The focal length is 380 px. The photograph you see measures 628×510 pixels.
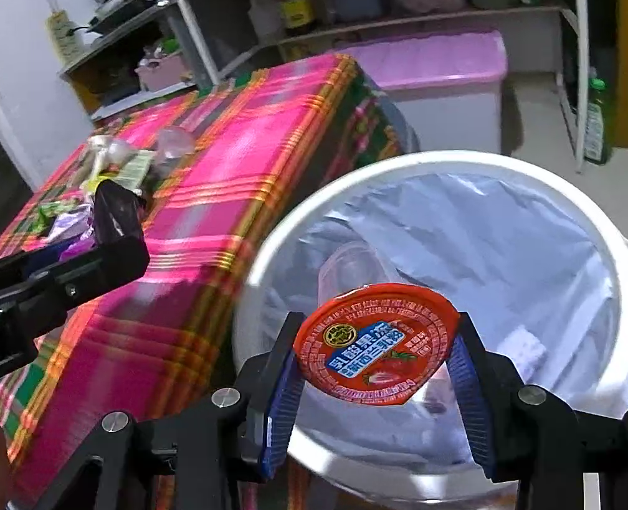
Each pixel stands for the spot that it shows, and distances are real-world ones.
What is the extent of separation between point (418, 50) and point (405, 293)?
98.3 cm

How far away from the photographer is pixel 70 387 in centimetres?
21.2

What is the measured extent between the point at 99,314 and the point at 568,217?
33.9 cm

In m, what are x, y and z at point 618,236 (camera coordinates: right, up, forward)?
(0.178, 0.008, 0.174)

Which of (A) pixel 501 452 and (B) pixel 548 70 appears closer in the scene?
(A) pixel 501 452

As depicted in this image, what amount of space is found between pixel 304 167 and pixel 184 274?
145 mm

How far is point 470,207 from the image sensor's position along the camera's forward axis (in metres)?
0.282

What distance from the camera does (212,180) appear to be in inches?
12.77

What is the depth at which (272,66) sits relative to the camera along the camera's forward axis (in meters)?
1.303

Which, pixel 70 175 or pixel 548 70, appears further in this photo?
pixel 548 70

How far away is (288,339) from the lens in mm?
105

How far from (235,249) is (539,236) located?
213mm

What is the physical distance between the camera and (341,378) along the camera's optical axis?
10.9 cm

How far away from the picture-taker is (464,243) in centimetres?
30.1

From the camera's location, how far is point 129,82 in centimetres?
124.8

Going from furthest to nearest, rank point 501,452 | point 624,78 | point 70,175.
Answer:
point 624,78 → point 70,175 → point 501,452

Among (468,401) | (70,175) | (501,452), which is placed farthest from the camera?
(70,175)

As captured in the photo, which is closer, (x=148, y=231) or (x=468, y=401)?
(x=468, y=401)

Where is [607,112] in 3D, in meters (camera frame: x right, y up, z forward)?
(0.724, 0.354, 0.703)

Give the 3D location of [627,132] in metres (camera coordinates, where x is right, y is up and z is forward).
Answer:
(0.849, 0.329, 0.752)

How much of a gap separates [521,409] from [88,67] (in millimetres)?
1739

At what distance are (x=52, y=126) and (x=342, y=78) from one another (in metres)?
1.406

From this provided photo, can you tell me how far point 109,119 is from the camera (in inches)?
53.87
